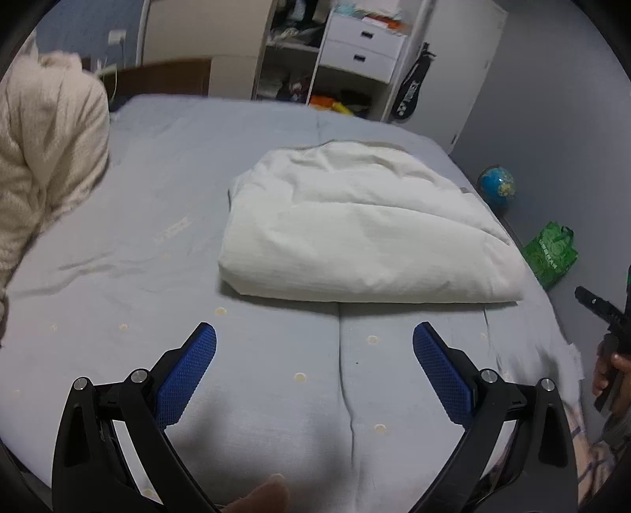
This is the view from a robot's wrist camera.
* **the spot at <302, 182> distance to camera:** 11.8 inches
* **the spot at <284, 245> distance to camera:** 9.9 inches
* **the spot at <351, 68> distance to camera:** 48.3 inches
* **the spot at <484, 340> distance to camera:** 12.2 inches
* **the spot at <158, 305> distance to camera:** 9.7 inches
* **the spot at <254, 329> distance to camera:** 10.1 inches
